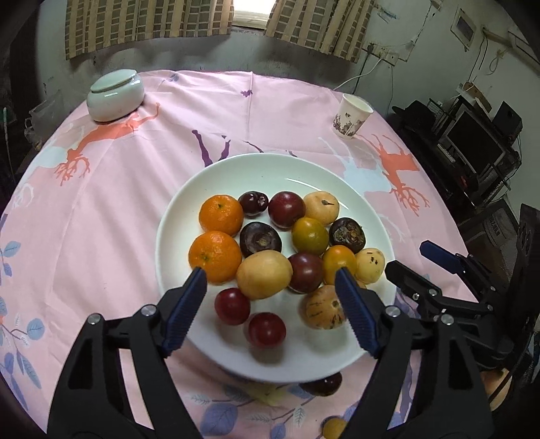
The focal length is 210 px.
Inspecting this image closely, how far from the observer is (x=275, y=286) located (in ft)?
0.498

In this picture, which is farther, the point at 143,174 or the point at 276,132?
the point at 276,132

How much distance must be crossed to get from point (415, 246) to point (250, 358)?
0.934 ft

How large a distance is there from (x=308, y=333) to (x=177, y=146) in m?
0.304

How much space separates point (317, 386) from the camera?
12.9 centimetres

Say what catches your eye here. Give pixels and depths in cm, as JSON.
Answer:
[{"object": "white plate", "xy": [216, 172], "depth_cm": 23.0}, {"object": "dark fruit", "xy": [324, 385], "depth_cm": 12.9}, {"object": "tan round fruit", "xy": [264, 276], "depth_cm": 14.9}]

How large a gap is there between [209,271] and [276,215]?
91 mm

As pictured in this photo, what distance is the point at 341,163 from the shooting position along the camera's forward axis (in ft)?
1.134

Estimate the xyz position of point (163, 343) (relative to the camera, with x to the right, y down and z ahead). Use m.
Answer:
(-0.039, 0.047, 0.058)

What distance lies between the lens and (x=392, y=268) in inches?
5.61

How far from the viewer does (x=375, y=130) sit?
0.461 m

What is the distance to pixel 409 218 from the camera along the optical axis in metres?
0.299

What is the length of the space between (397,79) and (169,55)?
129.6cm

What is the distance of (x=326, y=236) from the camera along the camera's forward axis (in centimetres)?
20.5

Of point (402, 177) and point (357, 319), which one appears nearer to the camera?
point (357, 319)

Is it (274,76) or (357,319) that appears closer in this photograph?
(357,319)

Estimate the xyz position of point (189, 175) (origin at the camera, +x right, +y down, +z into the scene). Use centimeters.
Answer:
(-10.7, -5.1, 25.8)

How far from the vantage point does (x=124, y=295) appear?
15.4 centimetres
